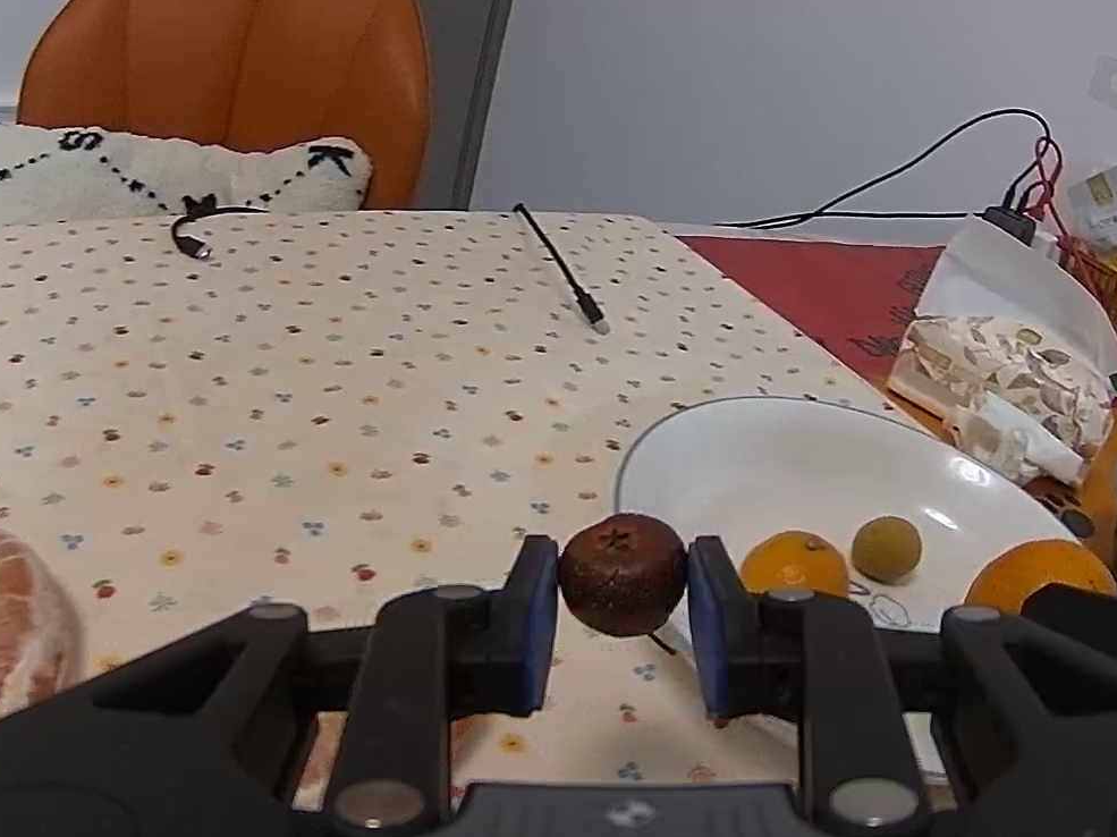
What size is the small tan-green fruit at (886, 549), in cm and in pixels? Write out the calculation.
Physical size ≈ 2.7 cm
Edge pixels: (876, 581), (898, 516)
Size in the image = √((898 − 876)² + (581 − 516)²) = 69 px
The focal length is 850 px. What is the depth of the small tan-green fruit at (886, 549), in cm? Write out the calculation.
Depth = focal length × physical size / size in the image = 850 × 2.7 / 69 = 33.3 cm
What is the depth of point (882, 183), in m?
1.07
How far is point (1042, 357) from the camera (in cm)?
46.0
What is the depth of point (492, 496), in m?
0.33
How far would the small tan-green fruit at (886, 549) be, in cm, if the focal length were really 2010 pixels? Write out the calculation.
Depth = focal length × physical size / size in the image = 2010 × 2.7 / 69 = 78.7 cm
